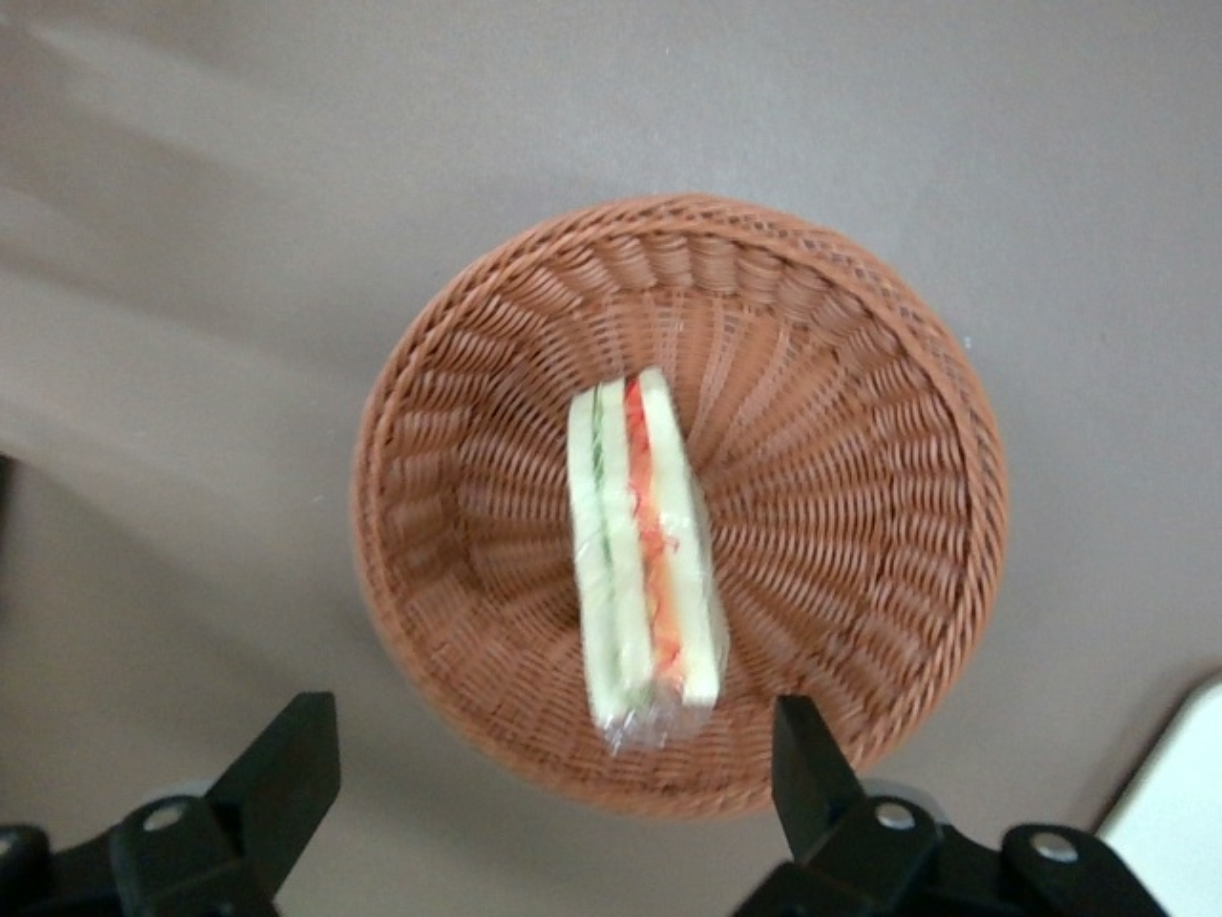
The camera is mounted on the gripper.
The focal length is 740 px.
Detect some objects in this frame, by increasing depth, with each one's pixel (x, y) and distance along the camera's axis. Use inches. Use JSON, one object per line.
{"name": "wrapped sandwich", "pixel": [653, 625], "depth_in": 10.9}
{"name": "brown wicker basket", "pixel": [846, 453], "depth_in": 14.0}

